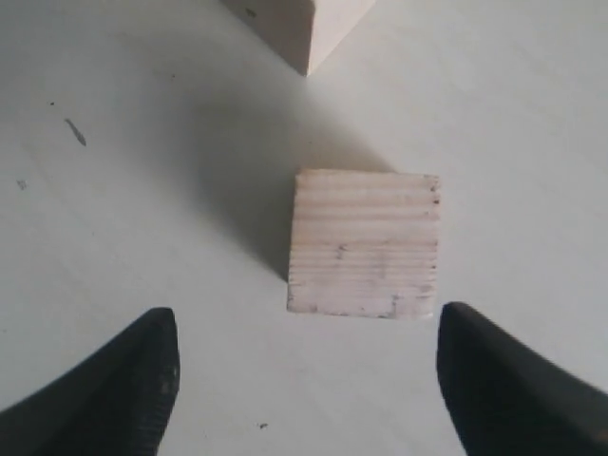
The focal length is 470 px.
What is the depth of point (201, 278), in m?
0.21
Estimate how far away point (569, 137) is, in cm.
21.4
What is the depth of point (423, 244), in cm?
16.1
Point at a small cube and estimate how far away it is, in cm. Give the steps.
Location: (366, 237)
Opposite edges: (292, 240), (437, 248)
Size in pixels = √((437 − 292)² + (248 − 240)²) = 145 px
Physical size ≈ 5.0 cm
Distance from the camera = focal length × physical size / size in pixels = 470 × 5.0 / 145 = 16.2 cm
